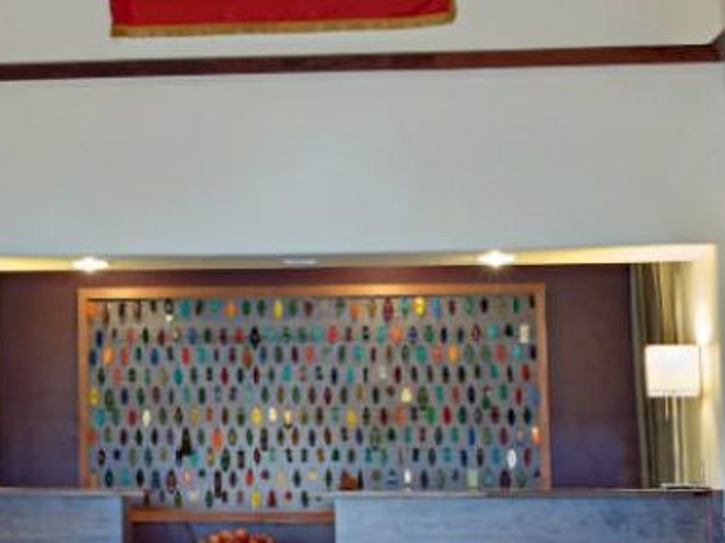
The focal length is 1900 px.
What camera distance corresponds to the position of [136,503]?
7.86m

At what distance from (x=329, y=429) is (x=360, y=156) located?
64.8 inches

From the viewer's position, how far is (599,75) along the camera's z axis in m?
7.72

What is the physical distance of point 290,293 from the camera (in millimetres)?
8864

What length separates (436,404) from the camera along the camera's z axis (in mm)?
8879

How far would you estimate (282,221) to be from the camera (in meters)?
7.67

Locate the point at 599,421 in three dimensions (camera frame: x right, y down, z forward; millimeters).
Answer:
(1024, 676, 8892)

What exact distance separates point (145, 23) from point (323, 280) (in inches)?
67.8

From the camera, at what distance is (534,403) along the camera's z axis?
8885 mm

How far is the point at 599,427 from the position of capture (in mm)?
8900

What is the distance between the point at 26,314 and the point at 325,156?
192 cm

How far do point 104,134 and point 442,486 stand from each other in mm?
2369

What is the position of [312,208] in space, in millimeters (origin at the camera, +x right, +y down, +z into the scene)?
(-217, -251, 7675)

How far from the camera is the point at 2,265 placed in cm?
798

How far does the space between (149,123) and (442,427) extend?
214 centimetres

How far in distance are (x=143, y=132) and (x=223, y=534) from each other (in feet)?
5.47

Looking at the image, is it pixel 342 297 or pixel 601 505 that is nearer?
pixel 601 505

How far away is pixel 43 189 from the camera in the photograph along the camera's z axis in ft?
25.1

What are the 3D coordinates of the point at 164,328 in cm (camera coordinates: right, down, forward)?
(-93, 27, 884)
